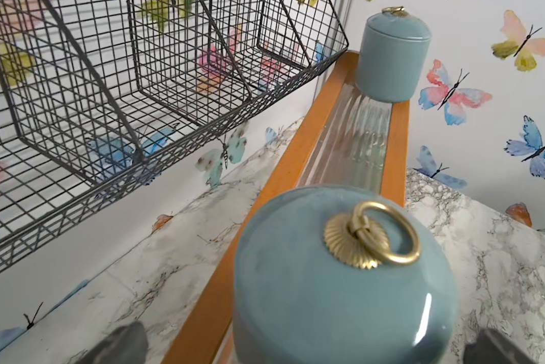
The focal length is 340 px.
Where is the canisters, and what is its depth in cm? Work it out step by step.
Position in the image: (343, 311)
Endpoints: (232, 315), (457, 315)
Size in pixels = 457 - 232 = 225 px
Actual size ≈ 7.2 cm
Distance from the camera = focal length × actual size / size in pixels = 340 × 7.2 / 225 = 10.9 cm
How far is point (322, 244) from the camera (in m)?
0.11
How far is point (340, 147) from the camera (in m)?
0.33
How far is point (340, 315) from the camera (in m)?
0.10
